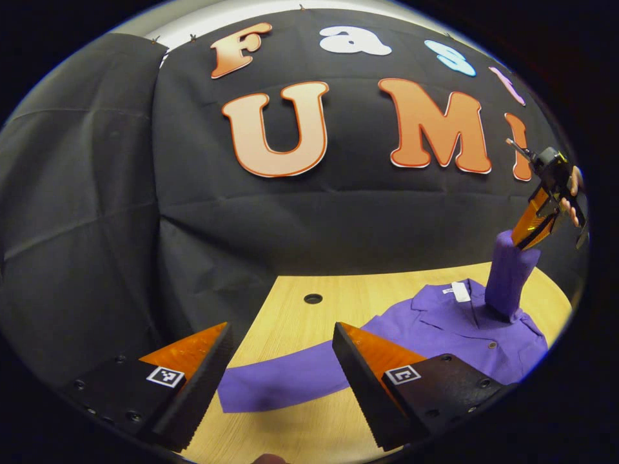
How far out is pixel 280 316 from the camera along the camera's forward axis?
0.514m

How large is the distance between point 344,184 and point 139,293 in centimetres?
72.6

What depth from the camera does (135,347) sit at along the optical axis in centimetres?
35.2

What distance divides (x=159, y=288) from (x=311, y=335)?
0.542m

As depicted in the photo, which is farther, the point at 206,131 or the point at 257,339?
the point at 206,131

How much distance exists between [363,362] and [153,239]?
735 millimetres

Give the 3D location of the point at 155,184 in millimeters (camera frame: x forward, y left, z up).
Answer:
(575, 550, 203)

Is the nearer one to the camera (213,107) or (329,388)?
(329,388)

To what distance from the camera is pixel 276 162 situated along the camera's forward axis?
21.94 inches

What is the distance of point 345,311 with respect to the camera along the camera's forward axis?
526mm

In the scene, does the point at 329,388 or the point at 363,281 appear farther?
the point at 363,281

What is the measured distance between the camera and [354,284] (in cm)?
66.7

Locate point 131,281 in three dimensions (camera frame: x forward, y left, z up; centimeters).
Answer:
(42.6, 52.3, -17.1)

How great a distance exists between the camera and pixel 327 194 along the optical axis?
58.2 cm

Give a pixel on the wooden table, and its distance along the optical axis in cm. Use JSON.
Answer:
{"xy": [305, 316], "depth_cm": 51.6}

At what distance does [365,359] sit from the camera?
91mm

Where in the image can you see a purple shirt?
[447,322]

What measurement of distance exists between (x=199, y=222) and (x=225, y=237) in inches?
4.43

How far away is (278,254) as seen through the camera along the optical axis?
70.0 centimetres
